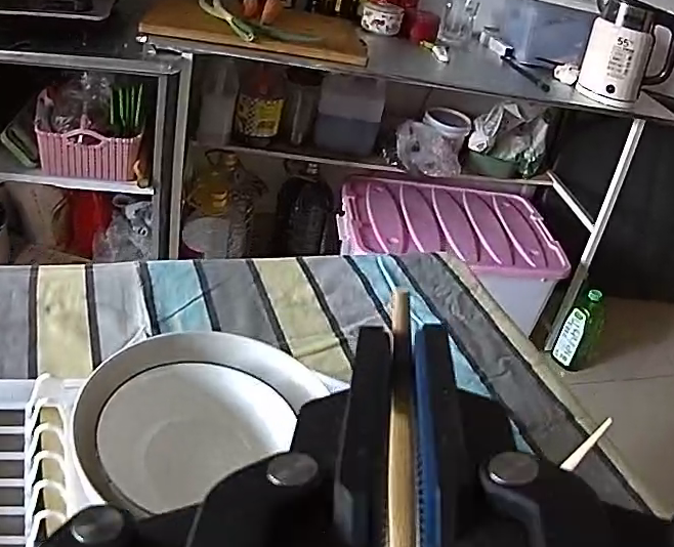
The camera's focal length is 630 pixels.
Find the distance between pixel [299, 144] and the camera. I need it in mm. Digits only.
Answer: 1565
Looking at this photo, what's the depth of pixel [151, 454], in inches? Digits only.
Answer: 13.7
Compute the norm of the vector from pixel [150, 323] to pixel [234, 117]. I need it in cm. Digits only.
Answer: 108.0
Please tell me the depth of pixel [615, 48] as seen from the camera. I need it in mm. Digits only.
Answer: 1192
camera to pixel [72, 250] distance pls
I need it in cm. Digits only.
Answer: 151.6
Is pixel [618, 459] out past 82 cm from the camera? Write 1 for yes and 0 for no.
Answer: 0
